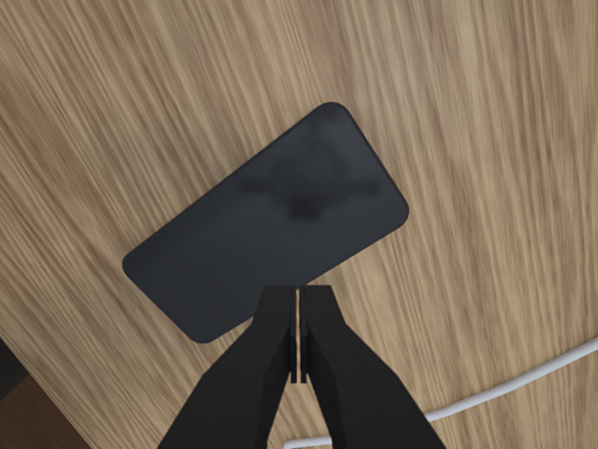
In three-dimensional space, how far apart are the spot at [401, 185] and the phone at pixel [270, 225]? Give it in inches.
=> 2.9 inches
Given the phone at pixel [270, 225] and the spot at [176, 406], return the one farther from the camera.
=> the spot at [176, 406]
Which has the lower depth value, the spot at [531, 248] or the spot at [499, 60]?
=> the spot at [499, 60]
